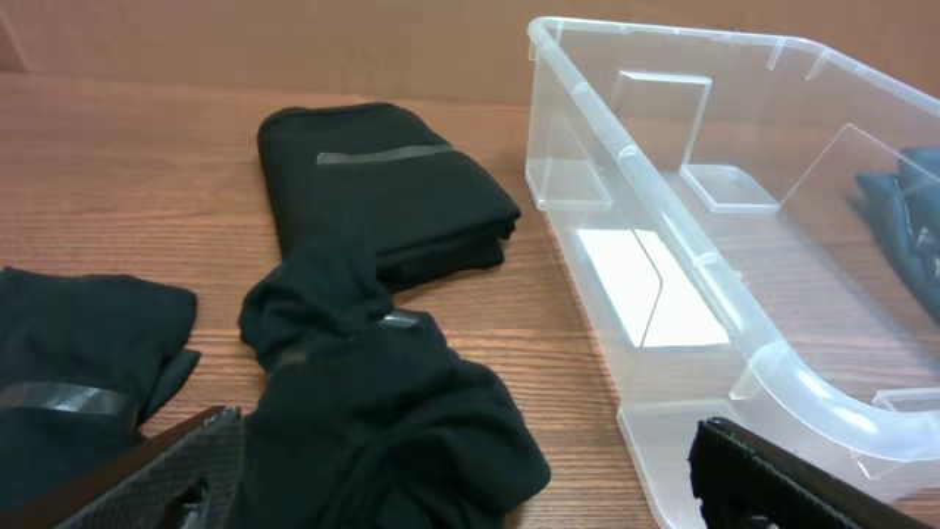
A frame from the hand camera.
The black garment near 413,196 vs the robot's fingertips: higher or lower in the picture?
higher

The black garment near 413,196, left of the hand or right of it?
left

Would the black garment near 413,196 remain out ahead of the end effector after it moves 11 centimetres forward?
yes

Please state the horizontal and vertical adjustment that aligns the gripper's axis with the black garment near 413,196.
4.1 centimetres left; 3.1 centimetres down

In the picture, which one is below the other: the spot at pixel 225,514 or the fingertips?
the spot at pixel 225,514

